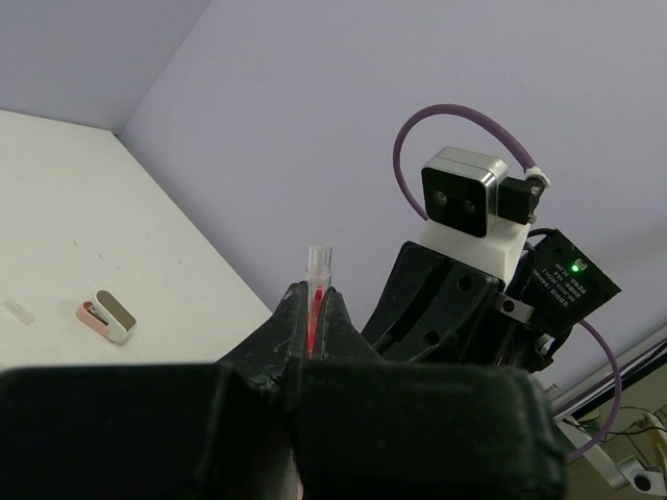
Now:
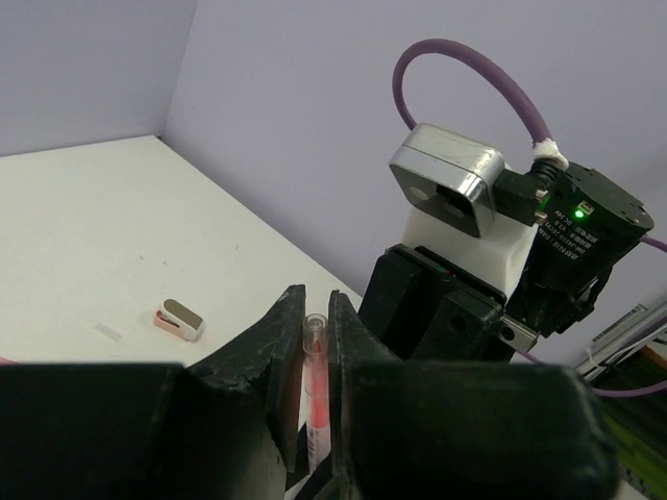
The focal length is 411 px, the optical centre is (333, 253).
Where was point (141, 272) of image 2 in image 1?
[71, 258]
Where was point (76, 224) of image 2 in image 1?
[5, 189]
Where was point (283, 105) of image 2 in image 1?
[260, 135]
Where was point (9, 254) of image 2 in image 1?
out of view
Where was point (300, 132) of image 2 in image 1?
[270, 164]
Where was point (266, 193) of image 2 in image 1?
[218, 216]
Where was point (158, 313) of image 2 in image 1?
[86, 304]
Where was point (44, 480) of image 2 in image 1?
on the gripper
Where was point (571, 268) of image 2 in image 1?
moved
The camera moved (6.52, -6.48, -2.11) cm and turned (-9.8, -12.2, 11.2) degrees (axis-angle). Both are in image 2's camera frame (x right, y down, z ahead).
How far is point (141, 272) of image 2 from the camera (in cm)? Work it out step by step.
In image 1: (71, 258)
Lens distortion: small
With the camera's turn undone = (71, 258) rotated by (9.8, 12.2, -11.2) degrees = (179, 229)
Disparity in y = 229 - 272 = -43 px
Pixels from centre = 229 - 253 = -24 px
Depth = (focal length * move down - pixels from centre * move ahead) / disparity = (411 * (-6.48) - (-24) * (-2.11)) / (-43) = (-2663.28 - 50.64) / (-43) = -2713.92 / (-43) = 63.1 cm
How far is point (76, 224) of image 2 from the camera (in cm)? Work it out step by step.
In image 1: (5, 189)
Lens distortion: small
With the camera's turn undone = (5, 189) rotated by (9.8, 12.2, -11.2) degrees = (111, 180)
Disparity in y = 180 - 224 = -44 px
Pixels from centre = 180 - 253 = -73 px
Depth = (focal length * move down - pixels from centre * move ahead) / disparity = (411 * (-6.48) - (-73) * (-2.11)) / (-44) = (-2663.28 - 154.03) / (-44) = -2817.31 / (-44) = 64.0 cm
